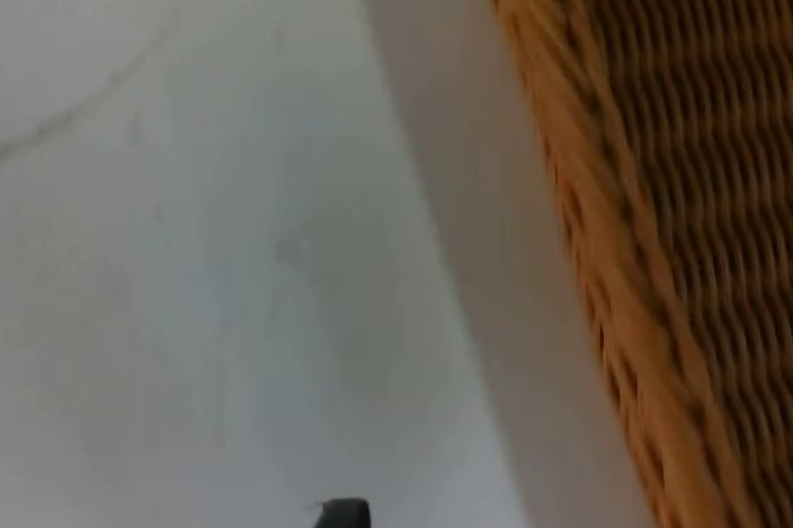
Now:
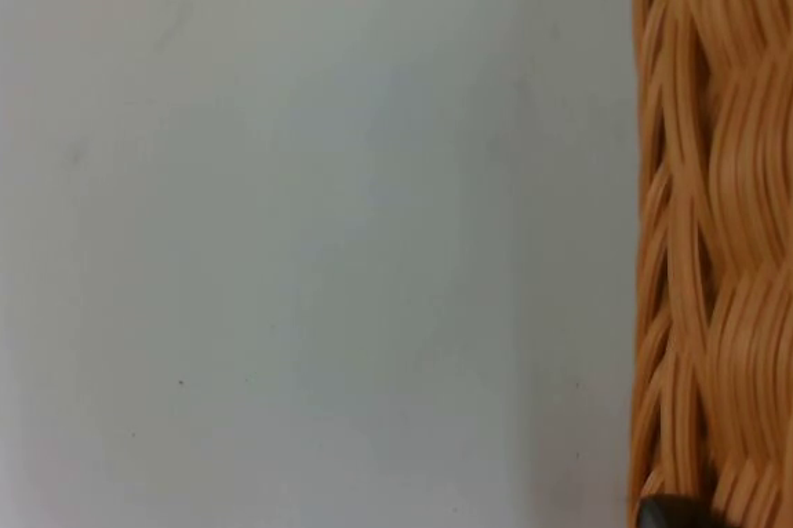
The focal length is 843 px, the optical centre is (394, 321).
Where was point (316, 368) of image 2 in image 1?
out of view
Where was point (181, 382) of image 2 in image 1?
out of view
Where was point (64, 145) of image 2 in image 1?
out of view
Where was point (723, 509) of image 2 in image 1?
moved
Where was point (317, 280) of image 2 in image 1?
out of view
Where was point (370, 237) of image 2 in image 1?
out of view
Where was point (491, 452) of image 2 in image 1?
out of view
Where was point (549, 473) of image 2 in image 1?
out of view
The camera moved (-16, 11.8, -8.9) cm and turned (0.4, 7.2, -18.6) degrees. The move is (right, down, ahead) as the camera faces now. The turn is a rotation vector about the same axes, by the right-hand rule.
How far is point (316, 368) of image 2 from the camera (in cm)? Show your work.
In image 1: out of view, so can't triangulate
Depth by eye ≈ 26.6 cm
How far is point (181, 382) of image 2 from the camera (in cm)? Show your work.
In image 1: out of view, so can't triangulate
Depth by eye ≈ 25.0 cm
